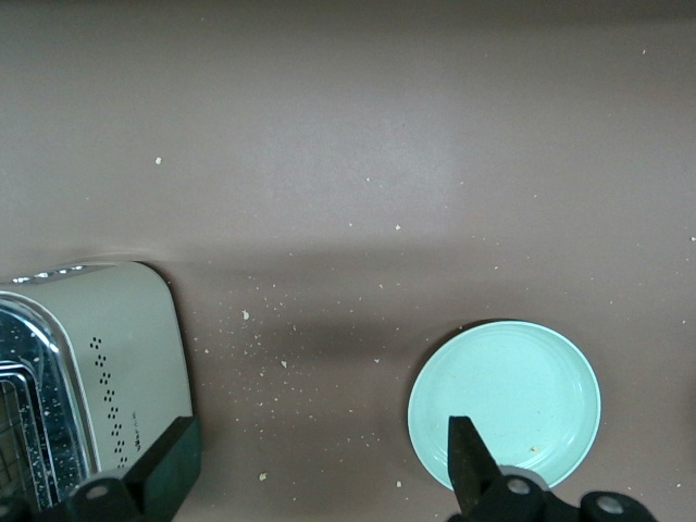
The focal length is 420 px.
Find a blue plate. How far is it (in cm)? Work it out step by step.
Location: (513, 375)
Endpoints: (409, 405), (599, 401)
Size in pixels = √((599 - 409)² + (405 - 401)²) = 190 px
Physical size ≈ 19.8 cm
Distance = focal length · physical size / size in pixels = 420 · 19.8 / 190 = 43.8 cm
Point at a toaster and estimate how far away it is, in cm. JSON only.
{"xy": [95, 380], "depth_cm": 28.6}
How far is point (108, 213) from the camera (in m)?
0.426
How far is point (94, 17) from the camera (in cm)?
39.9
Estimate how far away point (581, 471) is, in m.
0.468
